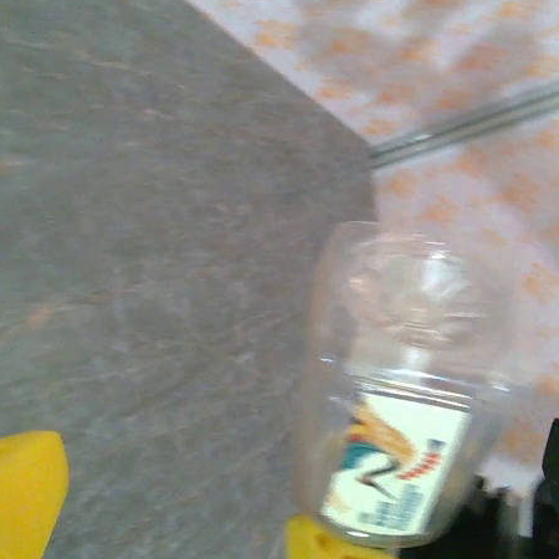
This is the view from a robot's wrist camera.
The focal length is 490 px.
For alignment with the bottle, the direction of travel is right.
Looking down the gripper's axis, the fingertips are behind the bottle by 26 mm.
